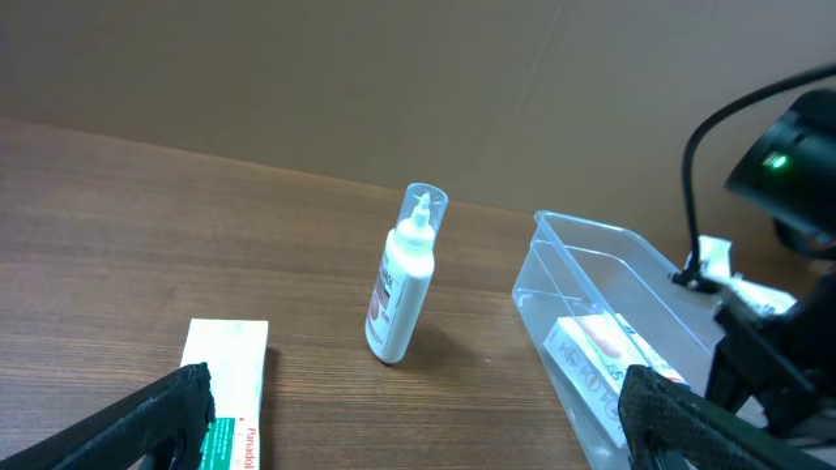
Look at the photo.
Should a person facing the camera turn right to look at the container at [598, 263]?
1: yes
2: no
2
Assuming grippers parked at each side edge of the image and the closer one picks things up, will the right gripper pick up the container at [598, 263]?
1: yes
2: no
1
